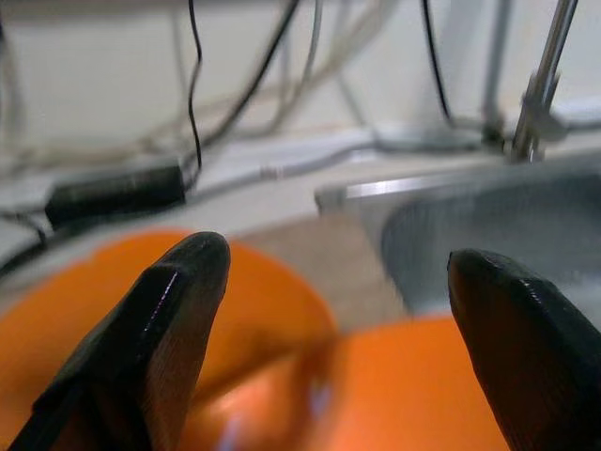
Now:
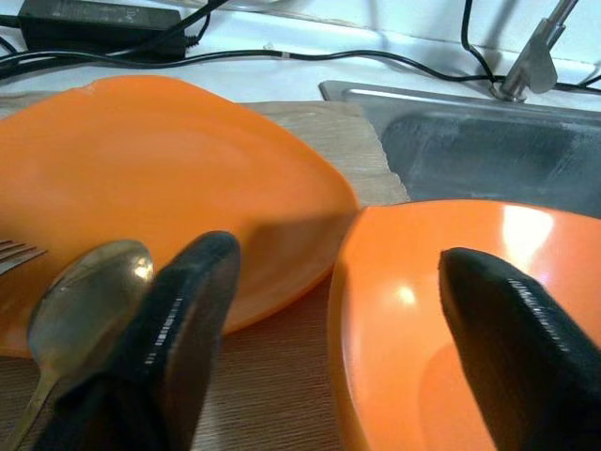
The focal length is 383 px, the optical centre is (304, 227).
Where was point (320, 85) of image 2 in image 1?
[315, 194]
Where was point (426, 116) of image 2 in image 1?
[432, 197]
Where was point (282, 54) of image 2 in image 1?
[277, 173]
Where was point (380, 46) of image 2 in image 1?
[372, 137]
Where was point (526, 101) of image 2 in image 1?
[546, 153]
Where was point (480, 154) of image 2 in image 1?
[510, 219]
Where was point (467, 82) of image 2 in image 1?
[474, 150]
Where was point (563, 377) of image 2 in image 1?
on the gripper
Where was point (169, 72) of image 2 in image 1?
[171, 219]
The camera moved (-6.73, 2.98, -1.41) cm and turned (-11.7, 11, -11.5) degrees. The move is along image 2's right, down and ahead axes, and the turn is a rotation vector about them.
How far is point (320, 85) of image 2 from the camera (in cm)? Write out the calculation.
In image 1: (315, 194)
Lens distortion: small
Corrected for the turn = (315, 194) rotated by (11.7, -11, 11.5) degrees = (255, 108)
Parallax in x = 255 - 320 = -65 px
Pixels from centre = 255 - 304 = -49 px
Depth = (focal length * move right - pixels from centre * move ahead) / parallax = (383 * (-6.73) - (-49) * (-1.41)) / (-65) = (-2577.59 - 69.09) / (-65) = -2646.68 / (-65) = 40.7 cm
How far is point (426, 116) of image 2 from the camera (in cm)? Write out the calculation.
In image 1: (432, 197)
Lens distortion: small
Corrected for the turn = (432, 197) rotated by (11.7, -11, 11.5) degrees = (368, 138)
Parallax in x = 368 - 426 = -58 px
Pixels from centre = 368 - 304 = 64 px
Depth = (focal length * move right - pixels from centre * move ahead) / parallax = (383 * (-6.73) - 64 * (-1.41)) / (-58) = (-2577.59 - (-90.24)) / (-58) = -2487.35 / (-58) = 42.9 cm
